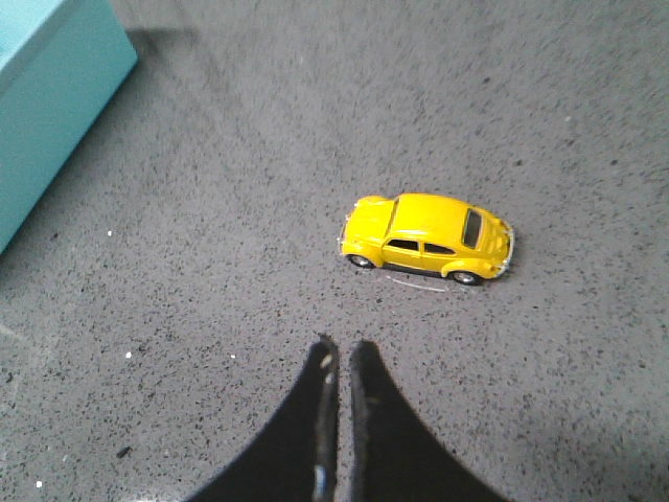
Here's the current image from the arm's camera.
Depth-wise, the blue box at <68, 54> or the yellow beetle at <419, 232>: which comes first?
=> yellow beetle
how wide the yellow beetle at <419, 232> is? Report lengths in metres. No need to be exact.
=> 0.05
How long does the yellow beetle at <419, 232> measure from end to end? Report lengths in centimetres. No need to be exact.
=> 11
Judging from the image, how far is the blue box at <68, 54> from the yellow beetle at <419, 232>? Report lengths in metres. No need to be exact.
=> 0.37
